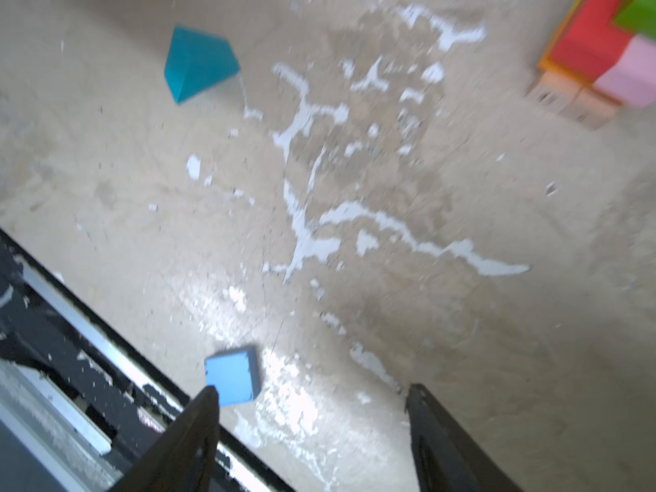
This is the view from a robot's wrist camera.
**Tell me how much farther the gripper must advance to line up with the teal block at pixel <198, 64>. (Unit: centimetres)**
16.9cm

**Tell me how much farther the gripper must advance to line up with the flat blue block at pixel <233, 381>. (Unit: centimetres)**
6.1cm

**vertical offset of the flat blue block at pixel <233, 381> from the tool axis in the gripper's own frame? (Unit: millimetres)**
67mm down

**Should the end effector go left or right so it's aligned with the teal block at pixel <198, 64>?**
left

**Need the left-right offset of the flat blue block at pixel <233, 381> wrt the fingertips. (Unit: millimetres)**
49mm left

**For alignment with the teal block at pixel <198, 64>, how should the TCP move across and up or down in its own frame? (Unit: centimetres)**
7.8cm left and 10.6cm up

